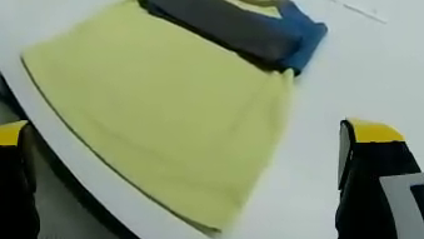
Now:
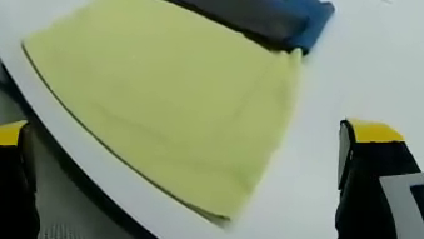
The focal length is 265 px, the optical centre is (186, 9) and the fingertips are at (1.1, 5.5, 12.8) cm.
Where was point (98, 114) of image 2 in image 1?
[95, 128]
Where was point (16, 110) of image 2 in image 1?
[15, 118]
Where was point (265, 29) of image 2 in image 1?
[259, 49]
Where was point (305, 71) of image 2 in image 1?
[297, 92]
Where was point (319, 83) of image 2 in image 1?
[311, 101]
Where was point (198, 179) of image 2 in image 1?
[191, 193]
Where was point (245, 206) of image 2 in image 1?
[236, 219]
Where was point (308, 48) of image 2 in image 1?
[300, 68]
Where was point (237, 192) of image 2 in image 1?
[227, 206]
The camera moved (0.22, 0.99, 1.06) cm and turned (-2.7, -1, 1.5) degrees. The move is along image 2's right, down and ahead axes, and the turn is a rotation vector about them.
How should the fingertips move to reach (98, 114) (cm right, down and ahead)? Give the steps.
Same point in image 1: (95, 128)
Lens distortion: too large to triangulate
Estimated depth ≈ 26.6 cm
Right of the camera ≈ -9.8 cm
Down from the camera ≈ 11.6 cm
Offset = (right, down, depth) − fingertips = (-9.8, 11.6, 26.6) − (1.1, 5.5, 12.8) = (-10.9, 6.1, 13.8) cm
Between the fingers? no
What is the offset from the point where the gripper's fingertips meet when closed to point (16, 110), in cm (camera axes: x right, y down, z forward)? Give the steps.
Same point in image 1: (15, 118)
Lens distortion: too large to triangulate
Estimated depth ≈ 26.3 cm
Right of the camera ≈ -21.1 cm
Down from the camera ≈ 12.6 cm
Offset = (right, down, depth) − fingertips = (-21.1, 12.6, 26.3) − (1.1, 5.5, 12.8) = (-22.2, 7.1, 13.5) cm
Between the fingers? no
